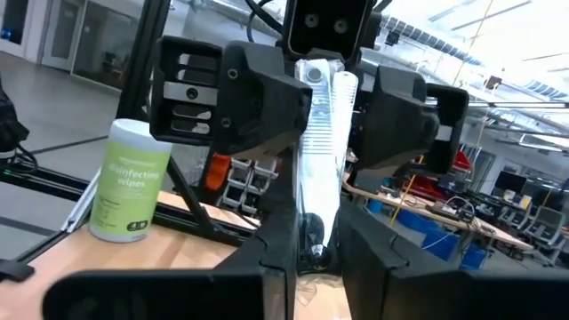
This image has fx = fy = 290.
[request] Quick one: point (382, 186) or point (524, 51), which is farther out from the camera?
[reply] Point (524, 51).
[request] Is point (220, 201) nearer the camera than point (108, 54) is? Return a boolean.
[reply] True
[request] How far off is point (408, 101) from whoever took this picture?
[reply] 0.11 metres.
[request] Which object has the greater depth, point (459, 244) or point (259, 73)?
[reply] Point (459, 244).
[request] Estimate, in the real 3D scene, the distance from point (524, 51) to point (108, 54).
[reply] 6.85 metres.
